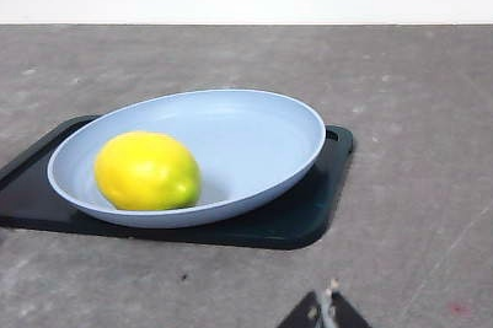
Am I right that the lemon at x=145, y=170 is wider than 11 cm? No.
